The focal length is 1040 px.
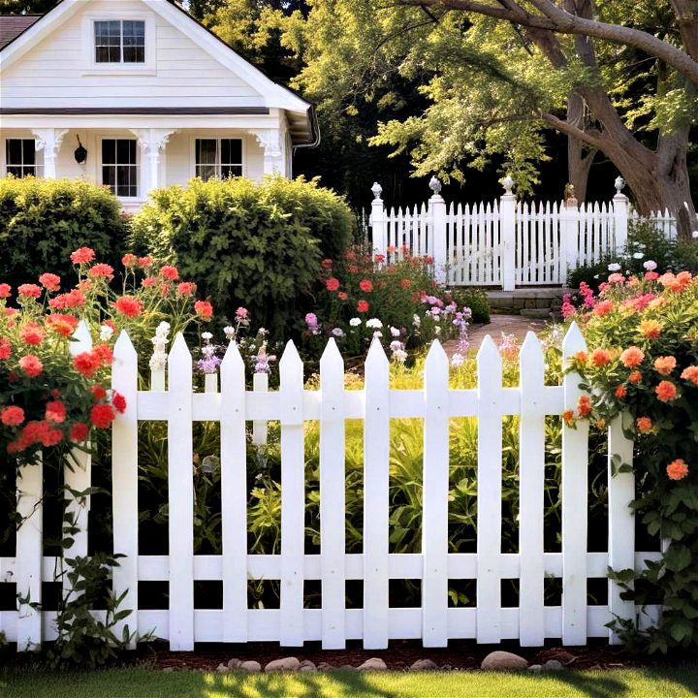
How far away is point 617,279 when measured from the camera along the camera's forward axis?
19.6 ft

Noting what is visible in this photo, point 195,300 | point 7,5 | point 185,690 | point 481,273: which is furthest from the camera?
point 7,5

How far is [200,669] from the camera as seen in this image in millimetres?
3822

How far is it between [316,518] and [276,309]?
3571mm

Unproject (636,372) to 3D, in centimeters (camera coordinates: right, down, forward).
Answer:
(102, 8, 369)

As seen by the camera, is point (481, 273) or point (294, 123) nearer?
point (481, 273)

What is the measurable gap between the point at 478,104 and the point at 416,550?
1594 cm

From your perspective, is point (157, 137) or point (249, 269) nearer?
point (249, 269)

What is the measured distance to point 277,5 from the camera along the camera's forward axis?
35.6 m

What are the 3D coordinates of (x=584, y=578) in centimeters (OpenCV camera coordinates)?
(90, 88, 400)

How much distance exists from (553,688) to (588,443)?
117 centimetres

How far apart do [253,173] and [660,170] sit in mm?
8656

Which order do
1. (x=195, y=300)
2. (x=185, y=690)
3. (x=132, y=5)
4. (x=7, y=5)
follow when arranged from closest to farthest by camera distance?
(x=185, y=690)
(x=195, y=300)
(x=132, y=5)
(x=7, y=5)

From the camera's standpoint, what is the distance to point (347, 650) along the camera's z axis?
4.01m

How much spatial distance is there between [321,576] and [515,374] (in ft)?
6.21

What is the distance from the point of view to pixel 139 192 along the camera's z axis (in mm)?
22453

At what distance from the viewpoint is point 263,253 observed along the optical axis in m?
7.55

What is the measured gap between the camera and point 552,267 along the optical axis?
17500 mm

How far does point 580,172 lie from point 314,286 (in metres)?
21.3

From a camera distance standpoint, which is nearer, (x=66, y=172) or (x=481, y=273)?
(x=481, y=273)

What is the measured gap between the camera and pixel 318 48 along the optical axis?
2519 cm

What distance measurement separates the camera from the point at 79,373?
12.5 feet

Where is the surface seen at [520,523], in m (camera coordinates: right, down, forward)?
(0.66, 0.67, 4.02)
